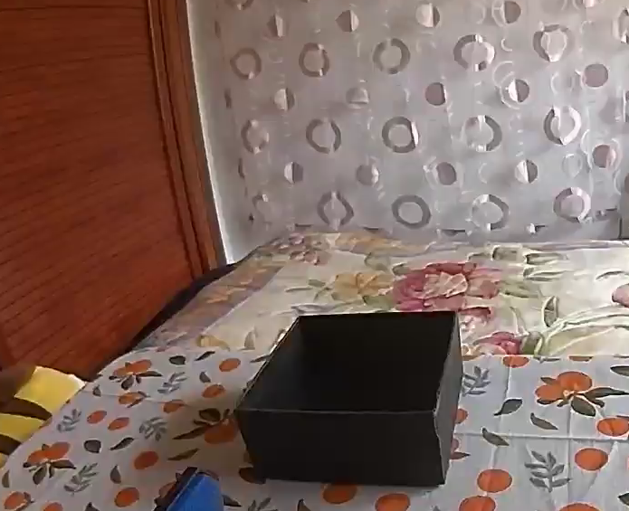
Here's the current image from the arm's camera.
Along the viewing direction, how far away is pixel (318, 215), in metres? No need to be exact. approximately 2.45 m
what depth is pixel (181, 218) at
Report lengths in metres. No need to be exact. approximately 1.52 m
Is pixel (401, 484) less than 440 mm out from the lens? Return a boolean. true
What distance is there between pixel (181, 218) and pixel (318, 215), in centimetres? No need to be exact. approximately 101 cm
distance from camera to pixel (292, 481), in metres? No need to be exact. approximately 0.34 m
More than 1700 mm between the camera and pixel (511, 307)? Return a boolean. false
